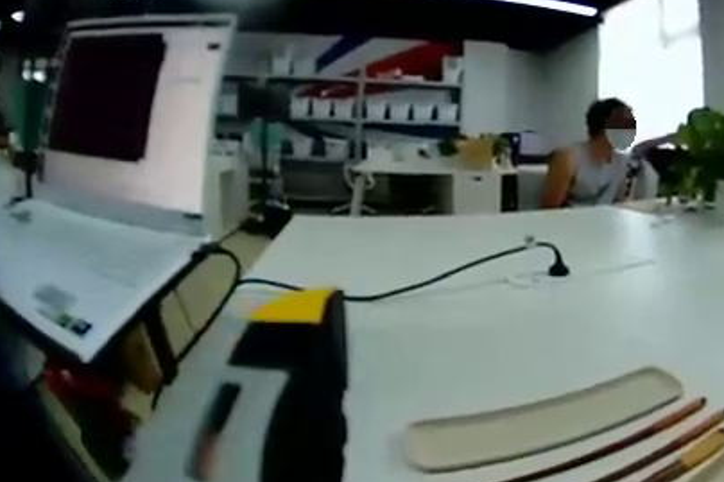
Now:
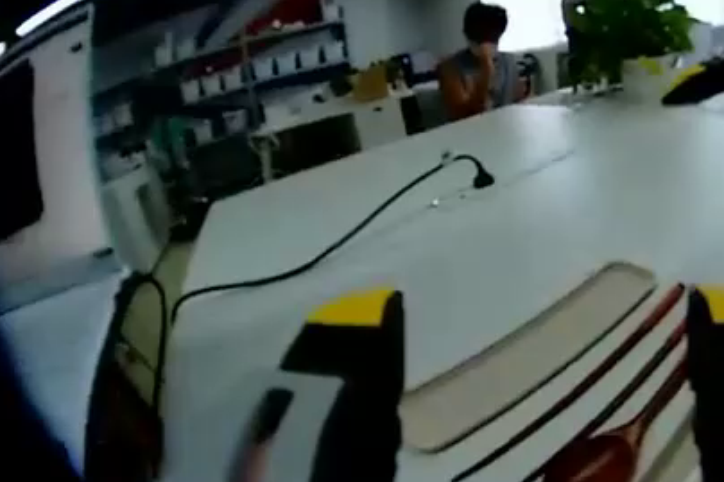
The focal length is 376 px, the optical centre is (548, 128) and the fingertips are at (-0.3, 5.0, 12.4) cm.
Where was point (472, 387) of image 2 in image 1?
[481, 433]
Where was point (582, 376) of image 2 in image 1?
[584, 452]
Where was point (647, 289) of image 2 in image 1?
[671, 397]
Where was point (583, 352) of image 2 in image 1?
[593, 434]
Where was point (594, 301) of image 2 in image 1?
[618, 396]
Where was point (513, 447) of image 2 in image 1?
out of view
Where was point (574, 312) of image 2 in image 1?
[597, 400]
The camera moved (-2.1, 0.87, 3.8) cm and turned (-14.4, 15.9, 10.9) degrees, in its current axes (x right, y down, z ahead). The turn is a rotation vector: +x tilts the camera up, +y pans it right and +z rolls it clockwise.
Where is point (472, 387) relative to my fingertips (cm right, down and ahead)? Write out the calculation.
In image 1: (481, 433)
Lens distortion: too large to triangulate
Estimated depth ≈ 21.3 cm
Right of the camera ≈ -5.3 cm
Down from the camera ≈ 18.2 cm
Offset = (right, down, depth) - fingertips = (-5.3, 18.2, 21.3) - (-0.3, 5.0, 12.4) = (-5.0, 13.2, 8.9) cm
Between the fingers? no
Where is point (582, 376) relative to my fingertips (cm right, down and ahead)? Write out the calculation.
In image 1: (584, 452)
Lens distortion: too large to triangulate
Estimated depth ≈ 21.5 cm
Right of the camera ≈ 2.3 cm
Down from the camera ≈ 17.0 cm
Offset = (right, down, depth) - fingertips = (2.3, 17.0, 21.5) - (-0.3, 5.0, 12.4) = (2.6, 12.0, 9.1) cm
Between the fingers? no
